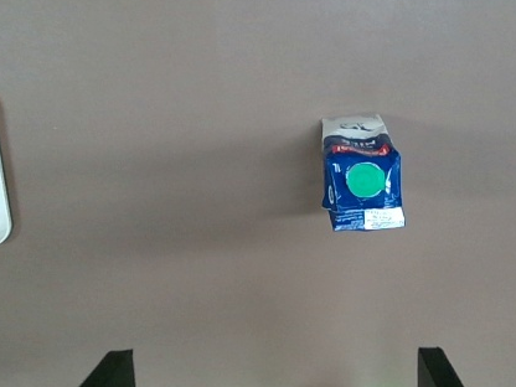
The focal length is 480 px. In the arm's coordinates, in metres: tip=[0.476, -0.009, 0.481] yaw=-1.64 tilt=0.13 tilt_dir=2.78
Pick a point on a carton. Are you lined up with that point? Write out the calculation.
Carton: pixel (364, 189)
Where the gripper would land: (309, 139)
Offset right in the picture ~ 0.053 m
Offset up in the picture ~ -0.014 m
Picture right, in the arm's axes = (cos(yaw), sin(yaw)) = (cos(-1.64), sin(-1.64)) = (-0.069, -0.998)
Picture up, in the arm's axes = (-sin(yaw), cos(yaw)) = (0.998, -0.069)
Move = offset right * picture right + offset up * picture up = 0.053 * (-0.069, -0.998) + (-0.014) * (0.998, -0.069) = (-0.018, -0.052) m
Goal = tip + move = (0.476, -0.009) + (-0.018, -0.052) = (0.458, -0.061) m
Length of the move = sqrt((-0.018)**2 + (-0.052)**2) = 0.055 m
Lined up (within 0.02 m)? 0.055 >= 0.02, so no
